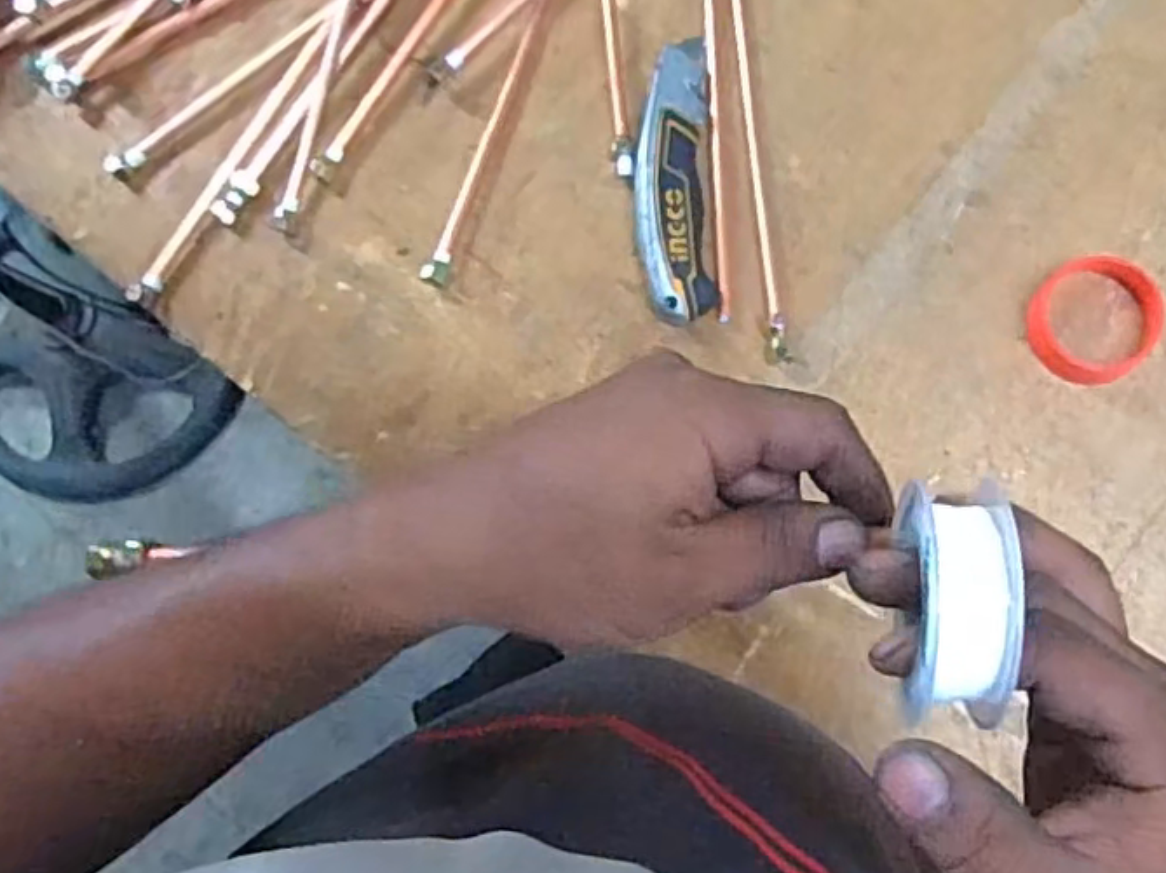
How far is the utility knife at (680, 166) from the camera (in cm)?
57.7
